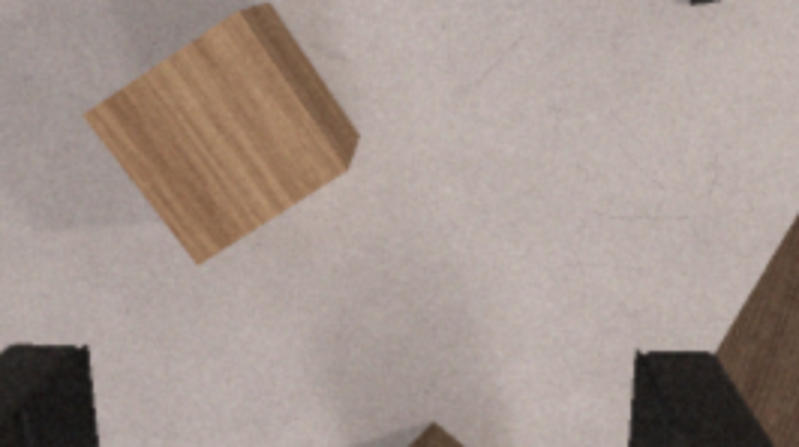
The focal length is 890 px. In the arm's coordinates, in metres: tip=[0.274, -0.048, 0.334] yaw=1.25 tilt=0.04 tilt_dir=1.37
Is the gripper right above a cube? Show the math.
Cube: at (226, 130)
Where the gripper would land: (405, 87)
Error right in the image: about -0.057 m
Error up in the image: about -0.006 m
Image right, in the arm's axes = (cos(yaw), sin(yaw)) = (cos(1.25), sin(1.25)) = (0.315, 0.949)
Image up, in the arm's axes = (-sin(yaw), cos(yaw)) = (-0.949, 0.315)
Move = error right * image right + error up * image up = -0.057 * (0.315, 0.949) + (-0.006) * (-0.949, 0.315) = (-0.012, -0.056) m
Target = tip + move = (0.274, -0.048) + (-0.012, -0.056) = (0.262, -0.104) m
Length of the move = sqrt((-0.012)^2 + (-0.056)^2) = 0.057 m
Lined up (within 0.02 m)? 0.057 >= 0.02, so no
